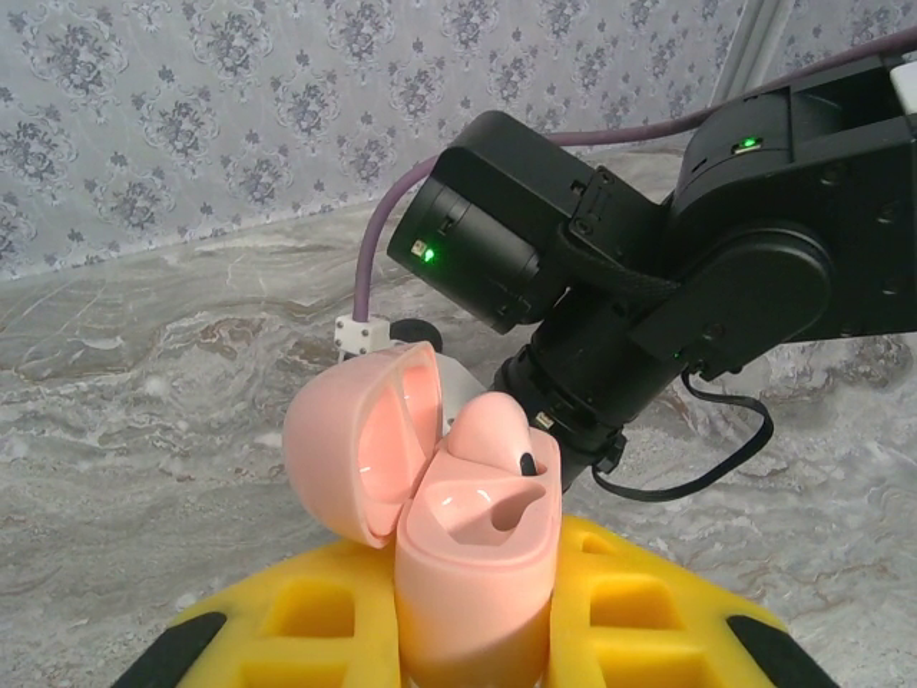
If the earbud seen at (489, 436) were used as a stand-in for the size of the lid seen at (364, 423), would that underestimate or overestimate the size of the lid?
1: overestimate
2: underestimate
2
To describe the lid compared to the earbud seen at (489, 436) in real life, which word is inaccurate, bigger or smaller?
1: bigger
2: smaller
2
